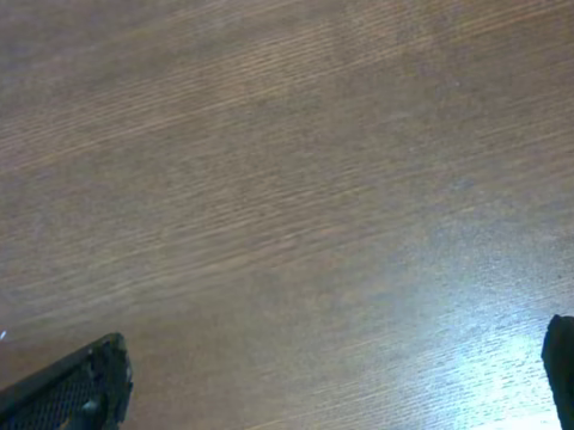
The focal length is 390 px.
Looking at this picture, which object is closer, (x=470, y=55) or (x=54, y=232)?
(x=470, y=55)

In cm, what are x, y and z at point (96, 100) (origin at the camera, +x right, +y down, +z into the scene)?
(-11.9, -7.2, 25.1)

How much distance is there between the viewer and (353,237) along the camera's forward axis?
0.804 feet

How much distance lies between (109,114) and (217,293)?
0.432ft

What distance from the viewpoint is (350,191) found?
0.799ft

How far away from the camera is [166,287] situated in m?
0.255

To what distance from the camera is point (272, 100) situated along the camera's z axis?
0.800ft

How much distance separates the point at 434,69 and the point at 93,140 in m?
0.219

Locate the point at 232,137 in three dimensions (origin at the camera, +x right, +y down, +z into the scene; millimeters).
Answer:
(-33, -48, 247)

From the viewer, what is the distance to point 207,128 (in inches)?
9.75

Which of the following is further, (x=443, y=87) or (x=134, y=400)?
(x=134, y=400)

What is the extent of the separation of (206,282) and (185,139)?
92mm

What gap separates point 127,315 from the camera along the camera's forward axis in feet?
0.844

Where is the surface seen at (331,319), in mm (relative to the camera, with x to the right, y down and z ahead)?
(29, 67, 249)

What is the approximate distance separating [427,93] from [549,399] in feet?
0.710

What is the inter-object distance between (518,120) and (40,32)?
1.001ft

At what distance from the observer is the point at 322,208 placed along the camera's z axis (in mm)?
245

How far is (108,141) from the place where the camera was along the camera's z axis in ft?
0.827

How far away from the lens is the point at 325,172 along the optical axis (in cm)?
24.4

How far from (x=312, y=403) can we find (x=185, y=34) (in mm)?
249
